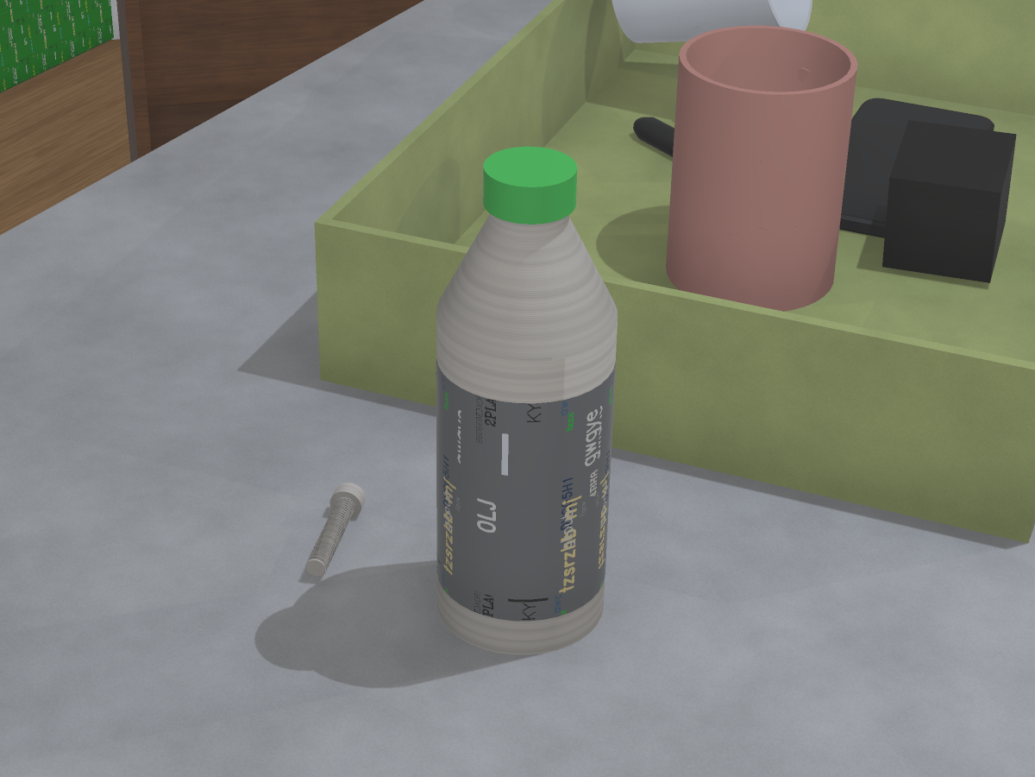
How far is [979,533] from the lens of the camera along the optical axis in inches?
31.34

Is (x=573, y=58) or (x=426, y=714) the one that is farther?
(x=573, y=58)

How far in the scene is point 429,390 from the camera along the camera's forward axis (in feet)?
2.833

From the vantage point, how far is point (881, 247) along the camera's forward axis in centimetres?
98.9

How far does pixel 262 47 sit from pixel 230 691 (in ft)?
6.837

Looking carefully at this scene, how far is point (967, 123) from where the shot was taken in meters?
1.093

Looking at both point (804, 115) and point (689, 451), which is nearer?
point (689, 451)

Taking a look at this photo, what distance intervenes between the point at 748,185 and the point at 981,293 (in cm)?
13.2

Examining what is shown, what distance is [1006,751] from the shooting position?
690 mm

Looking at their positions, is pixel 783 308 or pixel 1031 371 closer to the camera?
pixel 1031 371

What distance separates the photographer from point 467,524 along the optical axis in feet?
2.319

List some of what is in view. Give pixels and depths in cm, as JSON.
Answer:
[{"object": "bottle", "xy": [524, 418], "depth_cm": 67.7}, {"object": "block", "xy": [948, 200], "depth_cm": 93.3}]

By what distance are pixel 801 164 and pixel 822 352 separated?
0.141m

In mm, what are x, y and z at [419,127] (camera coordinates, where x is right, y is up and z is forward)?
(-44, 116, 924)

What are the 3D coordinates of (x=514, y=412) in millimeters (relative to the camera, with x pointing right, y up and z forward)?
(-1, -8, 676)

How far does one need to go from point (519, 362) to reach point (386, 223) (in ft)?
0.824

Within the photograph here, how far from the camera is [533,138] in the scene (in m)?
1.060

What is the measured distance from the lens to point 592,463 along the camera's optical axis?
699mm
